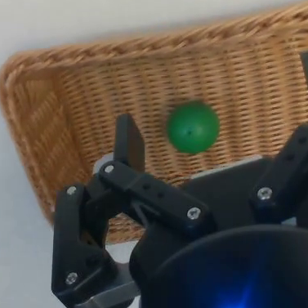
Can you estimate how wide the ball at [194, 127] actually is? Roughly is fine.

0.04 meters.

How far does the ball at [194, 127] lie from the point of view of this shot? Roughly is fine.

0.41 meters.

